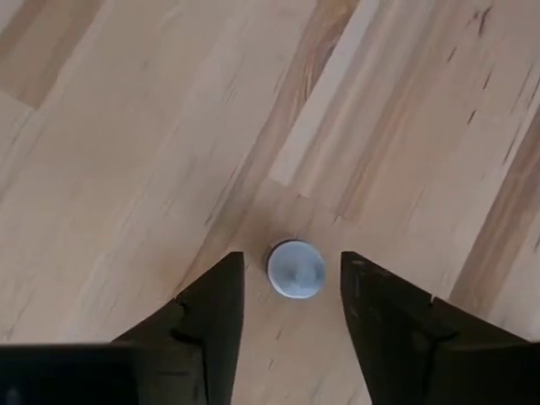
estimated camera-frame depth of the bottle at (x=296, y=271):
11.0 centimetres.
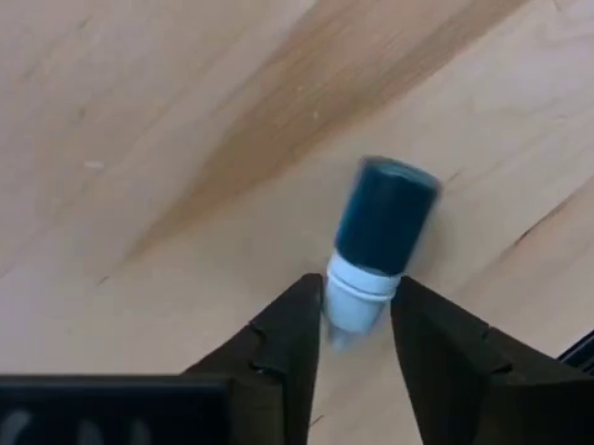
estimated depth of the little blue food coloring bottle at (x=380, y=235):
8.0 centimetres.
